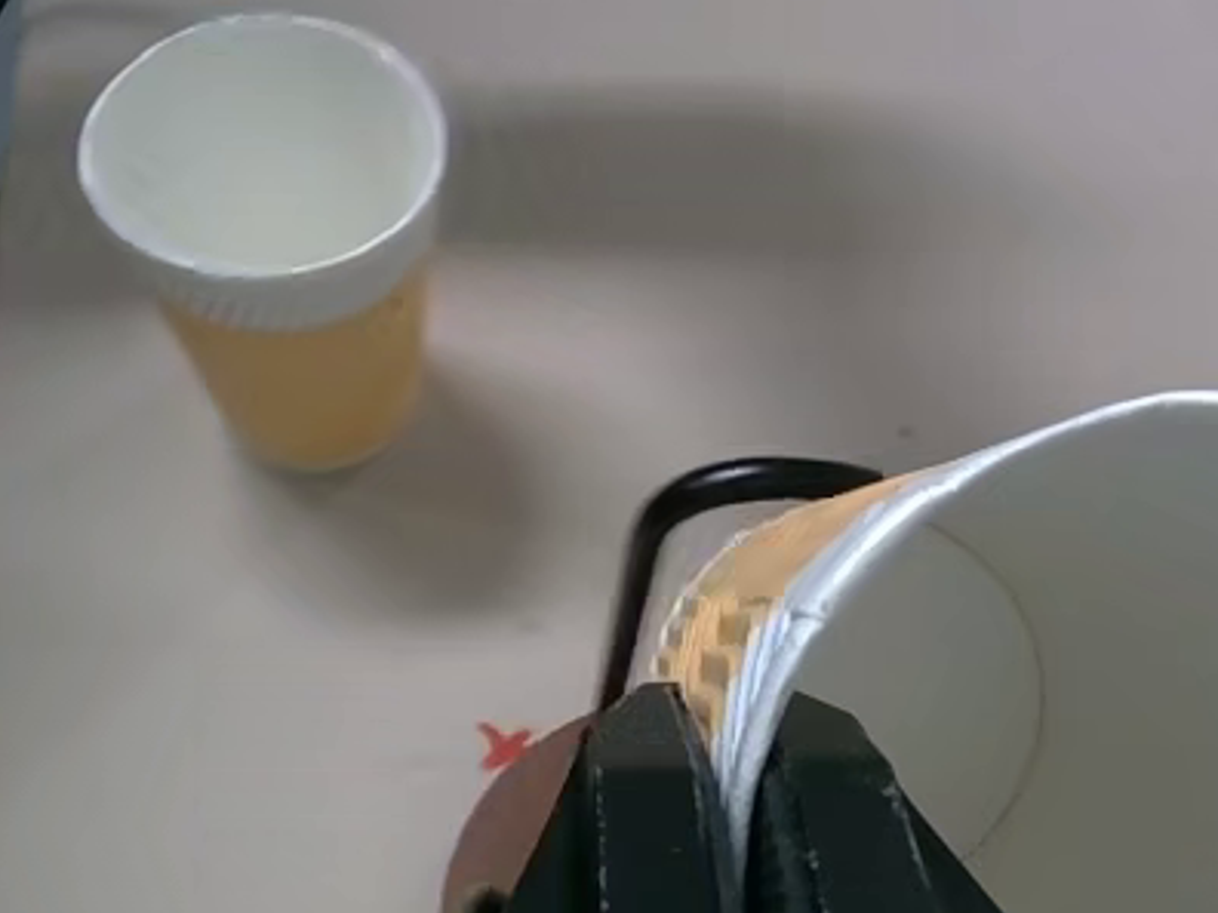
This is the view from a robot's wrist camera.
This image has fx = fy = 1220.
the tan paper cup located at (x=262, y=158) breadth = 67 mm
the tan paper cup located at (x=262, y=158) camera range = 271 mm
